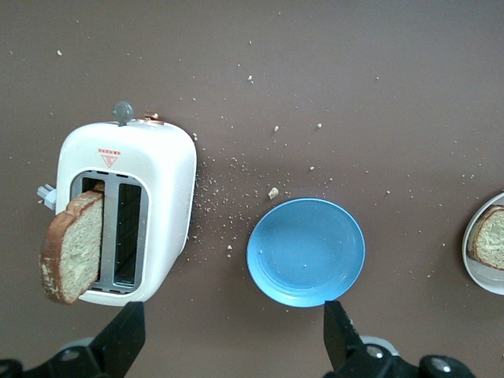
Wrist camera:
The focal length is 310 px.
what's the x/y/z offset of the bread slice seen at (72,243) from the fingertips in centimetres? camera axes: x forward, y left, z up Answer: 13.6, 17.0, 1.1
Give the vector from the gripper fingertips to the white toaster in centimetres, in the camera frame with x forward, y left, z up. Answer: 16.5, 11.0, 10.0
